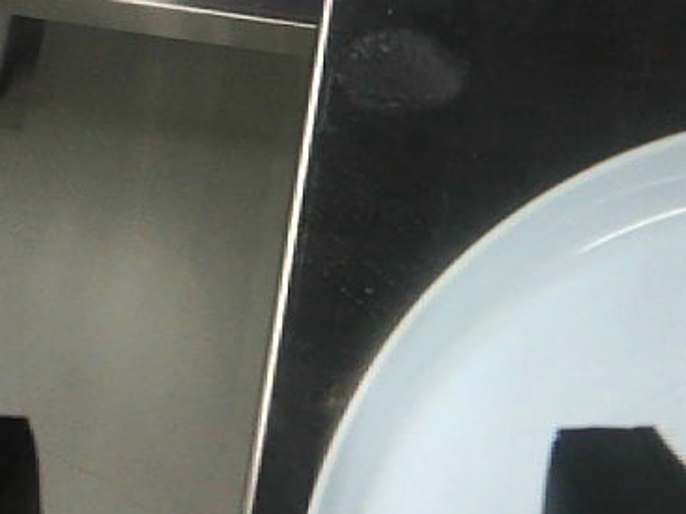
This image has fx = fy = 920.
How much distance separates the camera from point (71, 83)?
106.0 cm
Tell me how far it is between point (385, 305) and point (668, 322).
5.3 cm
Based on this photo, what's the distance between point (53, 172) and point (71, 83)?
10.9 cm
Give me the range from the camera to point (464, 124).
18.9 cm
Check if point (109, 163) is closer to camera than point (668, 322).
No
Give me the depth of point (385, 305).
18.3 cm
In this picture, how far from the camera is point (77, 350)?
99.9 cm
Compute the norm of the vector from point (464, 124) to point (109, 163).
90.1 cm
